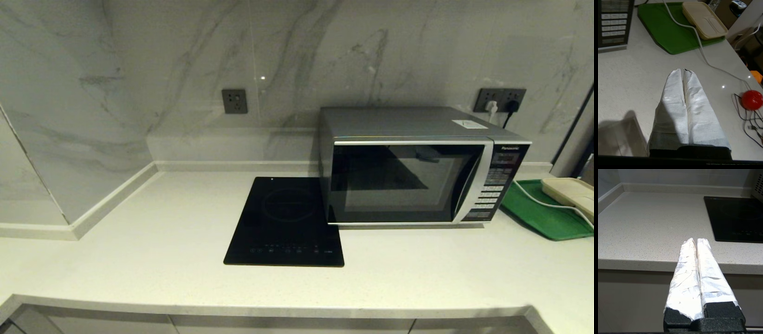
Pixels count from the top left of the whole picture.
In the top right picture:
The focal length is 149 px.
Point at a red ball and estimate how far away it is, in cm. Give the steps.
Pixel: (752, 99)
Edge pixels: (751, 90), (751, 110)
Size in the image = 110 - 90 = 20 px
True size ≈ 7.7 cm
Distance = focal length * true size / size in the image = 149 * 7.7 / 20 = 57.4 cm
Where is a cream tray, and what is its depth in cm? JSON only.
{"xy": [703, 20], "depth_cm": 71.2}
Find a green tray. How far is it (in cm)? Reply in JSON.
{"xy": [669, 28], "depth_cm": 65.4}
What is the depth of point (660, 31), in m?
0.62
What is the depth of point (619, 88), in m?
0.45
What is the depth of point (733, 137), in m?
0.50
